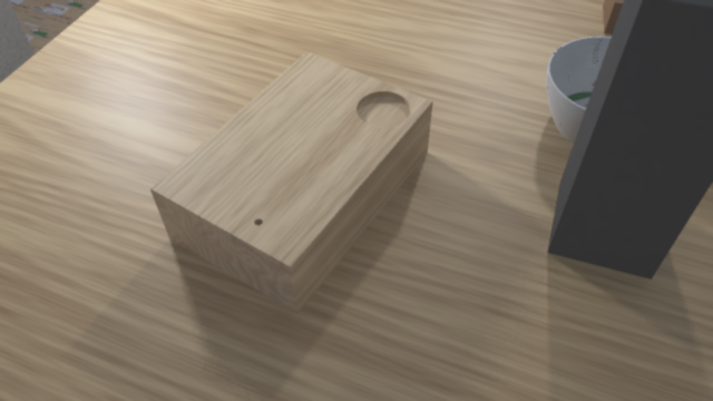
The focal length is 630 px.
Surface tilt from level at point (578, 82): 65°
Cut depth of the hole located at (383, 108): 0.6 centimeters
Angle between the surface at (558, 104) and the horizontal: 79°
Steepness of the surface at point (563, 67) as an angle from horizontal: 75°
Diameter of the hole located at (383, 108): 4.9 centimeters
